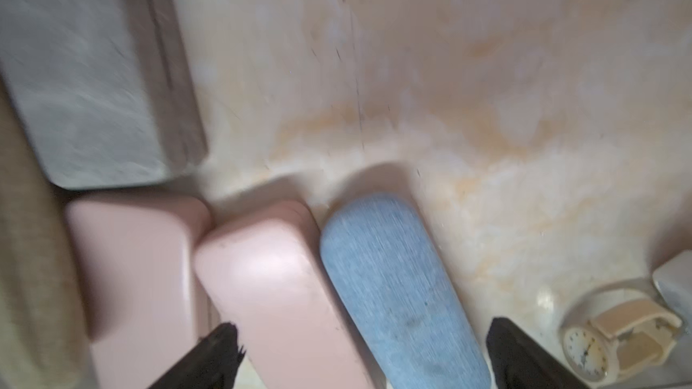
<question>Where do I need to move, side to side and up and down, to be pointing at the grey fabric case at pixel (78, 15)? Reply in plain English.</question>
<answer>Needs 12.7 cm left and 9.9 cm up to point at the grey fabric case at pixel (78, 15).</answer>
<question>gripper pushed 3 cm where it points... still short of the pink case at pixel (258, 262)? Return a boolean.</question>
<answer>true</answer>
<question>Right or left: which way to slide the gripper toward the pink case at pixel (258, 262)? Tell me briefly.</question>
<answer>Left, as far as I can tell.</answer>
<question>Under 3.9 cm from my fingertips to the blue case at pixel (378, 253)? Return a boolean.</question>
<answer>false</answer>
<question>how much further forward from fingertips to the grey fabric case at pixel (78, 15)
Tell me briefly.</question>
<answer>7.6 cm more.</answer>
